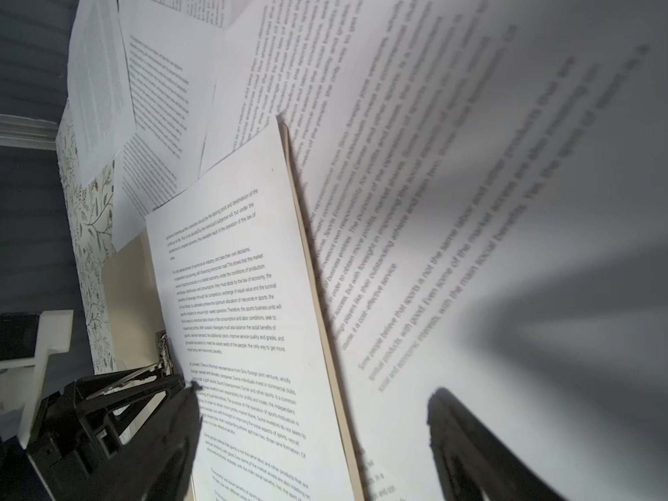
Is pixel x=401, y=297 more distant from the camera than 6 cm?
yes
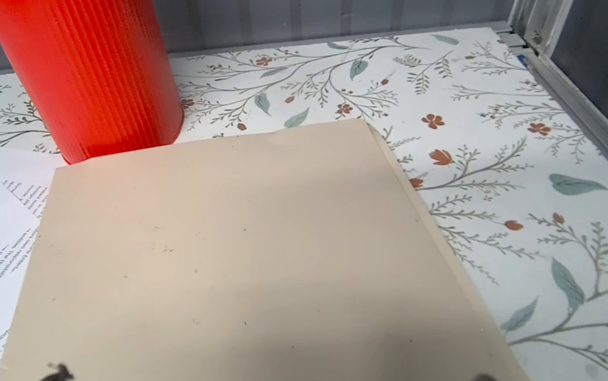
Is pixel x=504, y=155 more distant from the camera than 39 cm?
no
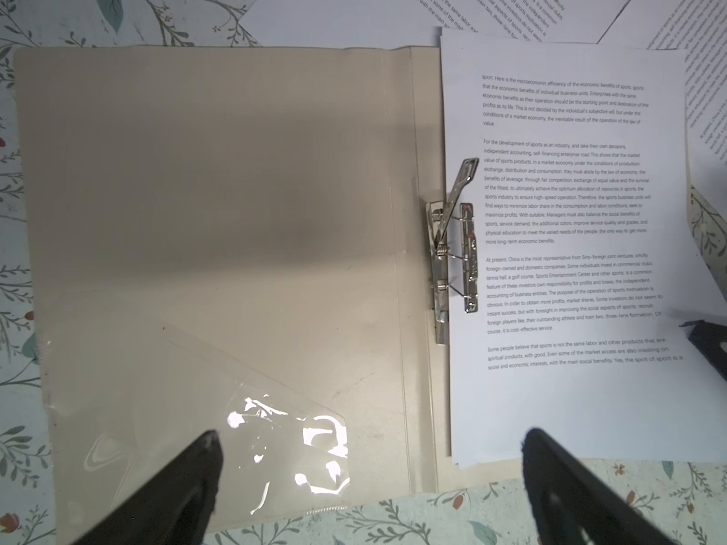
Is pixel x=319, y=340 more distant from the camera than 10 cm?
yes
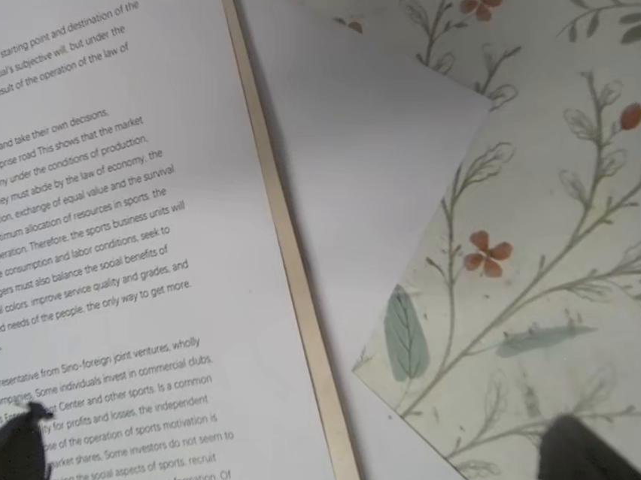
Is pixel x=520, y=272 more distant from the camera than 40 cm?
no
